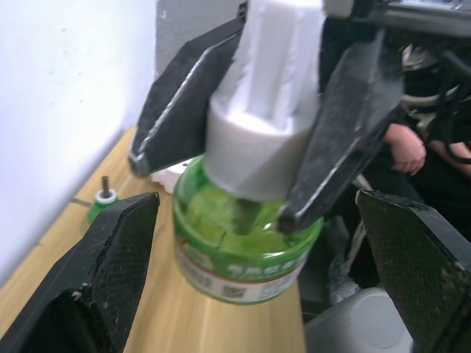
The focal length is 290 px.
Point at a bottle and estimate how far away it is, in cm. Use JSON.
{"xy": [232, 254], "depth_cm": 8.5}
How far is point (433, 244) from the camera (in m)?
0.066
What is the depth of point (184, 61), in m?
0.076
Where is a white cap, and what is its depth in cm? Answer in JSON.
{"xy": [263, 102], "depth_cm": 6.6}
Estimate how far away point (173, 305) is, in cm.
28.2
